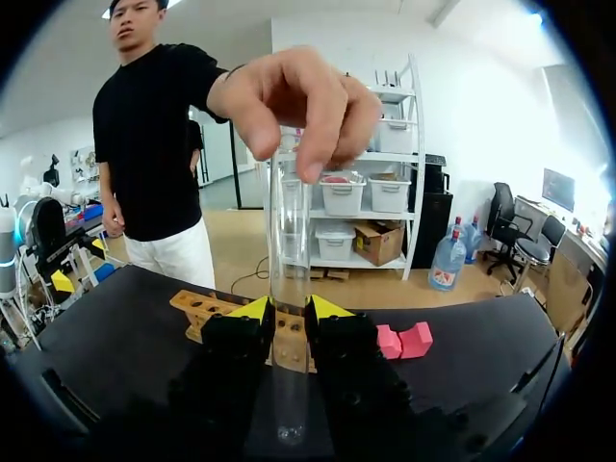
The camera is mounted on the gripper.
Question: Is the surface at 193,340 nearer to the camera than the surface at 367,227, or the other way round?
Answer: the surface at 193,340

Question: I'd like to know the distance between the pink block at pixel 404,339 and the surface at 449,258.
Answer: 135.6 cm

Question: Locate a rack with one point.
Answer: 207,308

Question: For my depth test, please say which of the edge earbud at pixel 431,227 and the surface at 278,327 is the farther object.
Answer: There isn't an edge earbud in this view.

